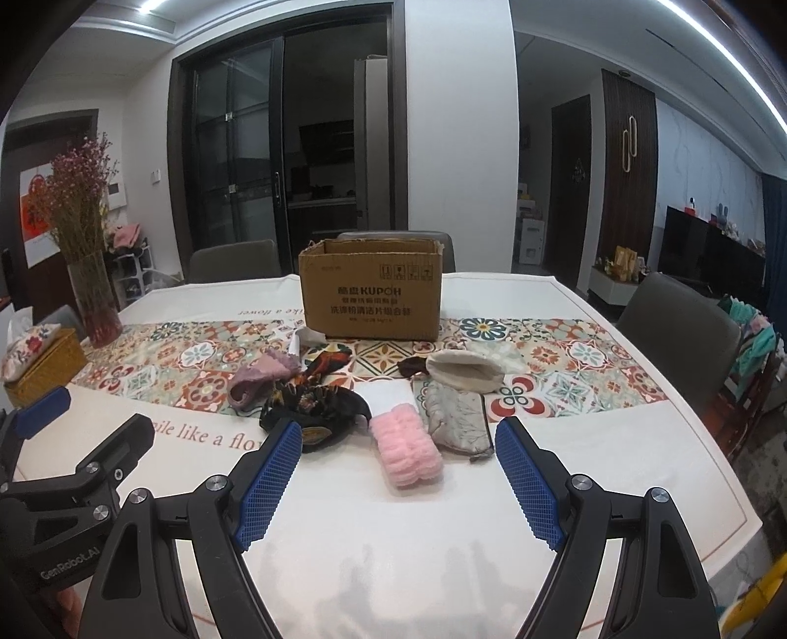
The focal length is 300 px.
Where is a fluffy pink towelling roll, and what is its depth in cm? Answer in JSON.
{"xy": [411, 458], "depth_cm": 26.8}
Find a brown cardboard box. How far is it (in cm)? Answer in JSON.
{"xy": [362, 287], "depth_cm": 48.2}
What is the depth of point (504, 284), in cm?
78.8
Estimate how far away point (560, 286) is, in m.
0.79
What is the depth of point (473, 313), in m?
0.62
